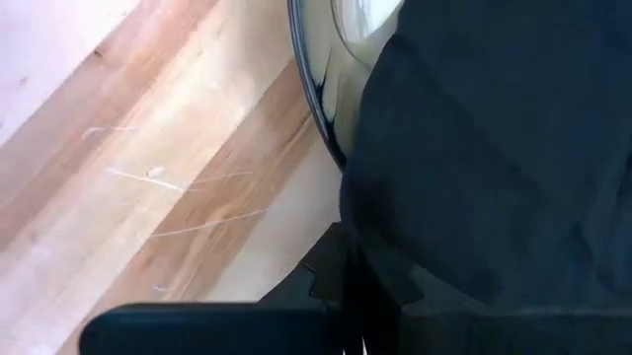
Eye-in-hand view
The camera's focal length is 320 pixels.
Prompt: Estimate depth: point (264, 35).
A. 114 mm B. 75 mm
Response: A

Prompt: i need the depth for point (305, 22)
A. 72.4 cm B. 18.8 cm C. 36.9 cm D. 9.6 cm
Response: D

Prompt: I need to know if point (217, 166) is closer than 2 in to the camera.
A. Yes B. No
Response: B

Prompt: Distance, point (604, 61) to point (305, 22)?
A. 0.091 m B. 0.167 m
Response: B

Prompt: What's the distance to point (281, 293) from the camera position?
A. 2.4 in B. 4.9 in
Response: A

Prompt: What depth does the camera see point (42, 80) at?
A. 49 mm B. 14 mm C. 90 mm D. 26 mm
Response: C

